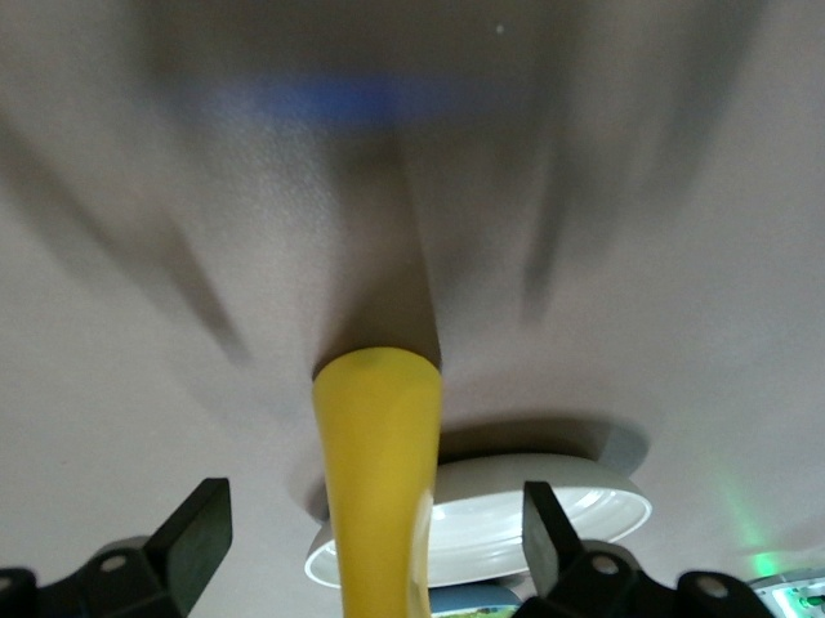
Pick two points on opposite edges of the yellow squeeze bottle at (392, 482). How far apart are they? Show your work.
Real size ≈ 3.3 cm
Opposite edges: (326, 482), (433, 482)
Size in pixels = 433 − 326 = 107 px
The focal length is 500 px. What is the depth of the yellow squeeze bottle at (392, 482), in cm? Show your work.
Depth = focal length × real size / size in pixels = 500 × 3.3 / 107 = 15.4 cm
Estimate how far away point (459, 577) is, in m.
0.364
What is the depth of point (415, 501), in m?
0.146
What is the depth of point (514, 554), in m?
0.360
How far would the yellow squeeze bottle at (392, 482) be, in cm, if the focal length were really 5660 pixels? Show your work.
Depth = focal length × real size / size in pixels = 5660 × 3.3 / 107 = 174.6 cm
